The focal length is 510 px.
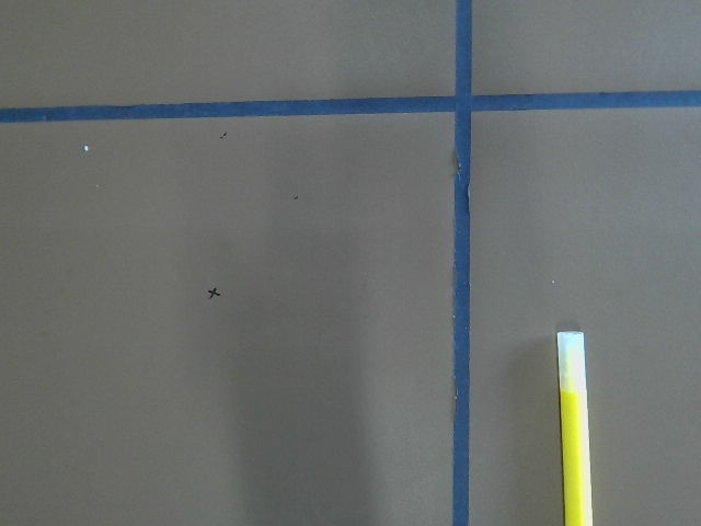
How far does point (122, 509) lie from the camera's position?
0.349 meters

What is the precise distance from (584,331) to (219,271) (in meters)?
0.242

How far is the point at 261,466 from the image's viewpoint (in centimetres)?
34.1

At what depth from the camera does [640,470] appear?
1.050ft

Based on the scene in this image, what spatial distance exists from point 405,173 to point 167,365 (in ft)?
0.681

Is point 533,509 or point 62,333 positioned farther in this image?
point 62,333

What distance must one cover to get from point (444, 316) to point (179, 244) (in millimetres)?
185

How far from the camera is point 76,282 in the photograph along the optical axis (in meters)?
0.352

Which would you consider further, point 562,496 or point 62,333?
point 62,333

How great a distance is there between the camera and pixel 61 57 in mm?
352

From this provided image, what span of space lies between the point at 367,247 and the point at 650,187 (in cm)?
18.3

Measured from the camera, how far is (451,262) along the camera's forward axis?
33.0 centimetres

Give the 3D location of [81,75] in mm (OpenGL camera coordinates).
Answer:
(-188, 130, -351)

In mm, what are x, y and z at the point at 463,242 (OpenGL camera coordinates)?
(73, 12, -330)

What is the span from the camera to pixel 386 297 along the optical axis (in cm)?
33.4

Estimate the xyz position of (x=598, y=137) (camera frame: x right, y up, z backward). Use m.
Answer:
(0.157, 0.079, -0.322)

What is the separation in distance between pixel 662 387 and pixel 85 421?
38.4 cm

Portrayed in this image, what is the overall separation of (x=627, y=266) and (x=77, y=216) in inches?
14.50

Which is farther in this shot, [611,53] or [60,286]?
[60,286]

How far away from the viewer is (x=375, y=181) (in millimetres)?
334

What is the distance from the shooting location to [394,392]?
0.334 meters
